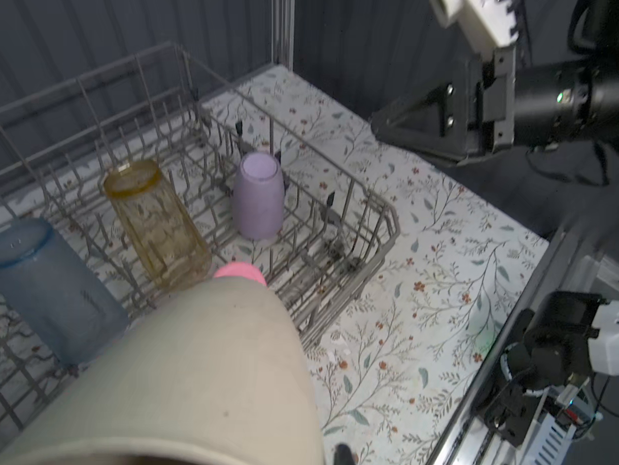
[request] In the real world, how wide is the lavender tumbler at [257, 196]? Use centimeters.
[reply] 7cm
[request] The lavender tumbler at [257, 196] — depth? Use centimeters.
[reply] 45cm
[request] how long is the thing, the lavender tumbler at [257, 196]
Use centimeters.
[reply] 12cm
